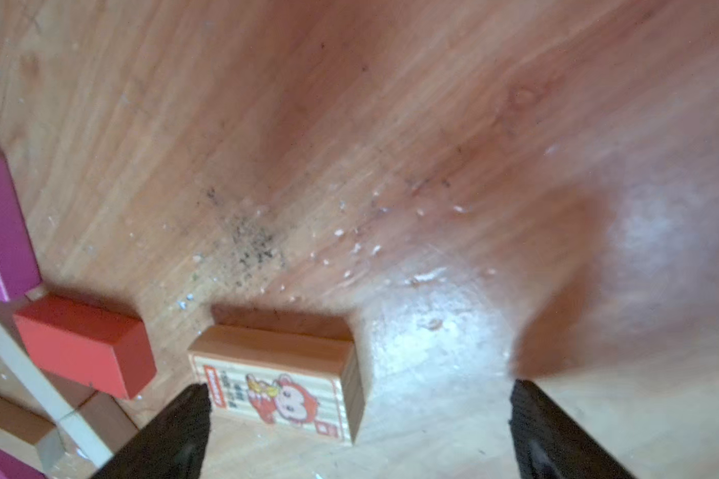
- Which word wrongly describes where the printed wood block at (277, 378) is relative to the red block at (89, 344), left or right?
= left
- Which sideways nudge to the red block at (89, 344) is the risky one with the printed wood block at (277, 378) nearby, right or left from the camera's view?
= right
